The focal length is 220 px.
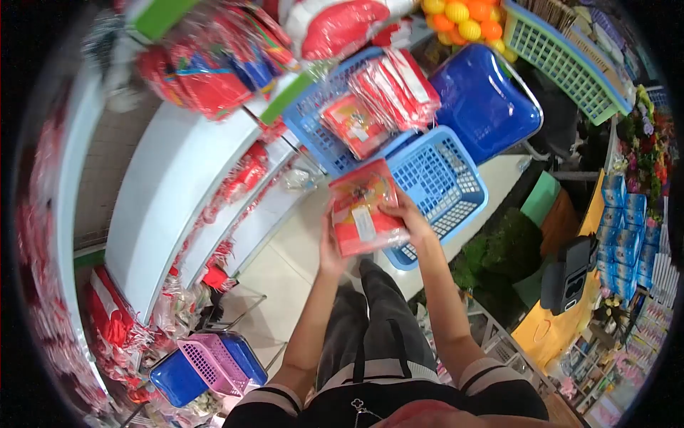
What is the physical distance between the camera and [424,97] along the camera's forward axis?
1.772 feet

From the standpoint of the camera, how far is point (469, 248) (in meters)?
1.20

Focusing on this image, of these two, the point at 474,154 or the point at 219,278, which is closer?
the point at 474,154

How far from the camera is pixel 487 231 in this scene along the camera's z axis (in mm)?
1164

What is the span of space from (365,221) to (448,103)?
52.4 cm

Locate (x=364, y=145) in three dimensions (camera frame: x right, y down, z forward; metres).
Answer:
(0.047, -0.233, 0.700)

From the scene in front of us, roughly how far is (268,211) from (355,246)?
2.723 ft

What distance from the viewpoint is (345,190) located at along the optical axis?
0.46 meters

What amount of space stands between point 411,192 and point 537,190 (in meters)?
1.04

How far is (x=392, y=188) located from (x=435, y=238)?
133 millimetres

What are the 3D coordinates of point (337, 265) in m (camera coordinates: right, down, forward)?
(-0.027, 0.100, 0.432)

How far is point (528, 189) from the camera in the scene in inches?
43.19

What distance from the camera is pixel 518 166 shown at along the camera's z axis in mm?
1161

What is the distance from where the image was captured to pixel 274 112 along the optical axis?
1.340ft

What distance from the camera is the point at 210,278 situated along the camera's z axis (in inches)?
45.46

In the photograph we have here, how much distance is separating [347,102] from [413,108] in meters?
0.23

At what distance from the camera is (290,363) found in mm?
343

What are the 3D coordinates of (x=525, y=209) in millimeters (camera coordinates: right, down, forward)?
(1102, -39, 1059)

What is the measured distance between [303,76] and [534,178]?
1.53 metres
